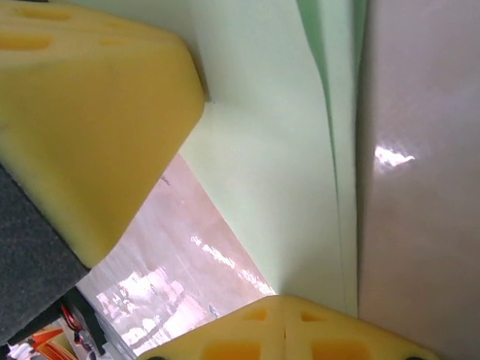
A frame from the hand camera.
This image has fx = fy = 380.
Gripper-to-paper @ column 266, row 11 alignment offset, please. [mm] left by 4, then up by 69
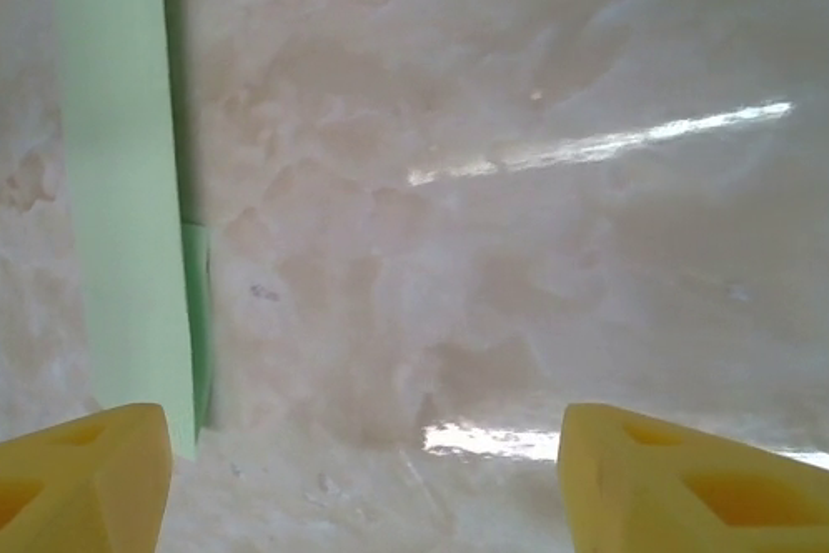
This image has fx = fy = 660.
Gripper-to-pale green paper @ column 112, row 12 alignment offset, please. [mm] left by 101, then up by 21
